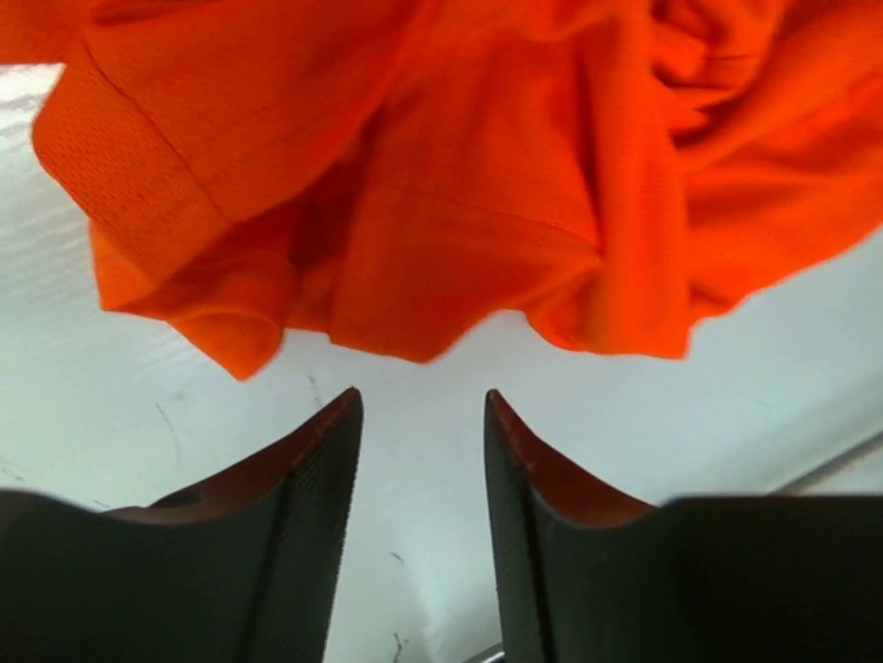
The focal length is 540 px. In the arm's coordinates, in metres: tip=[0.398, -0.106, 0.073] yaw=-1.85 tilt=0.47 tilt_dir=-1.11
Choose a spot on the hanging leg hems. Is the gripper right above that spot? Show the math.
Hanging leg hems: at (414, 178)
Where the gripper would land: (401, 362)
Gap right in the image ≈ 0.006 m
Gap up in the image ≈ 0.054 m
Image right, in the arm's axes = (cos(yaw), sin(yaw)) = (cos(-1.85), sin(-1.85)) = (-0.276, -0.961)
Image up, in the arm's axes = (-sin(yaw), cos(yaw)) = (0.961, -0.276)
Move = gap right * image right + gap up * image up = 0.006 * (-0.276, -0.961) + 0.054 * (0.961, -0.276) = (0.050, -0.021) m
Target = tip + move = (0.398, -0.106) + (0.050, -0.021) = (0.448, -0.127) m
Distance to move = sqrt(0.050^2 + (-0.021)^2) = 0.054 m
Lined up (within 0.02 m)? 0.054 >= 0.02, so no
